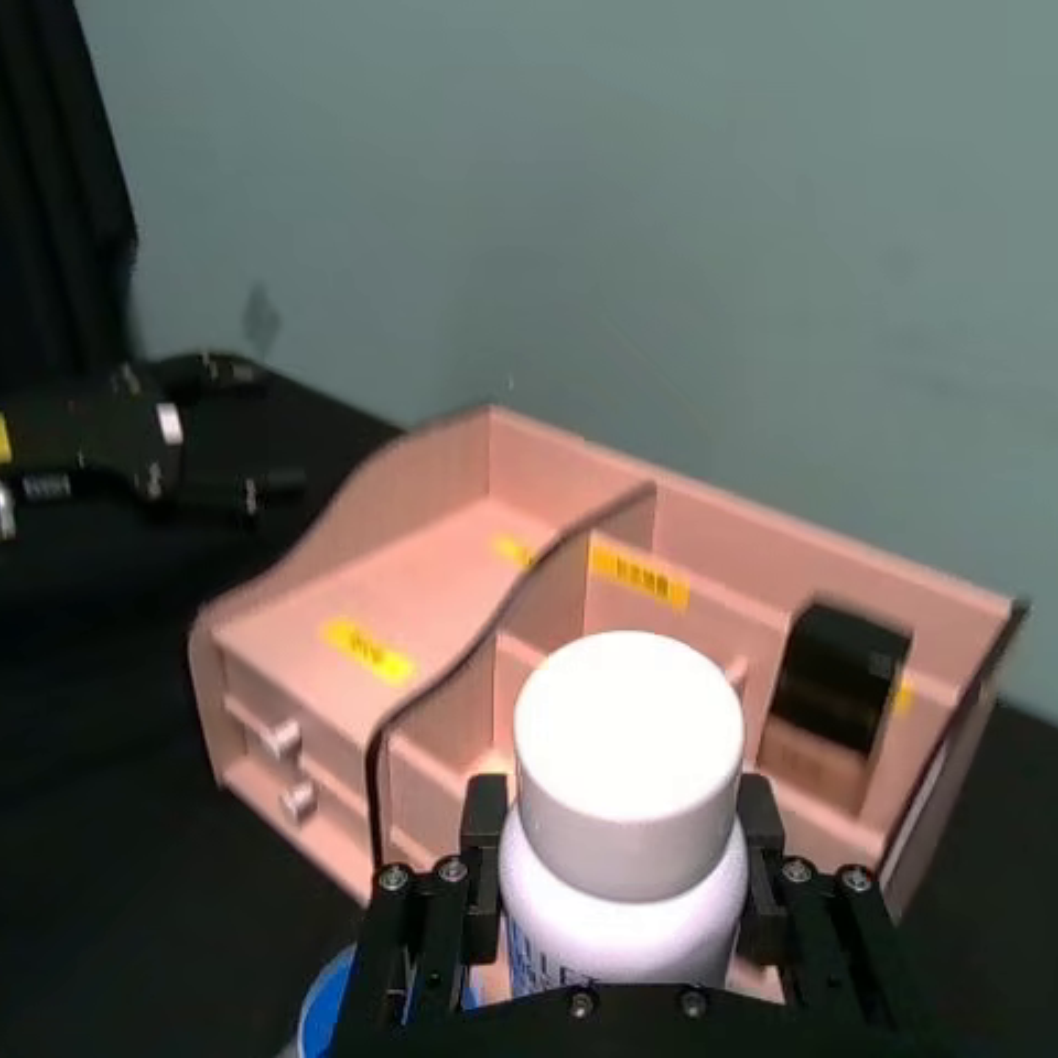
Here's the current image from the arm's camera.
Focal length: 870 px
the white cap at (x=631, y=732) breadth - 0.031 m
